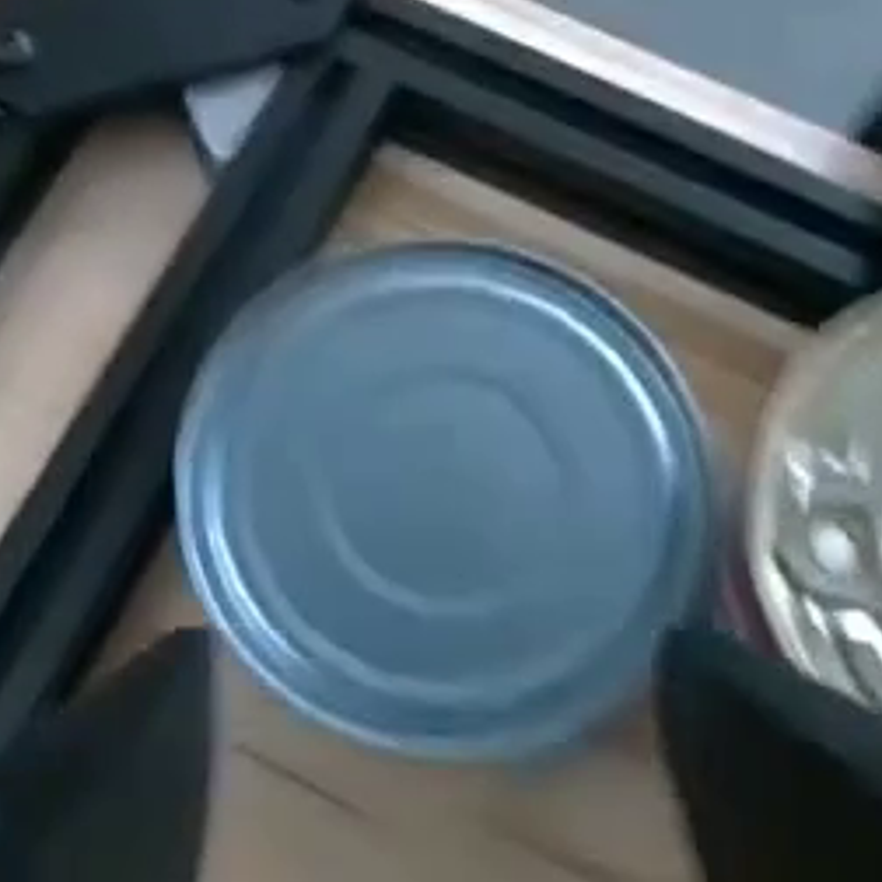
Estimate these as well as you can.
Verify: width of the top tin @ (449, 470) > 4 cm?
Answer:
yes
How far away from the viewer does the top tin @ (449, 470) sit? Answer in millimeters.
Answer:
roughly 184 mm
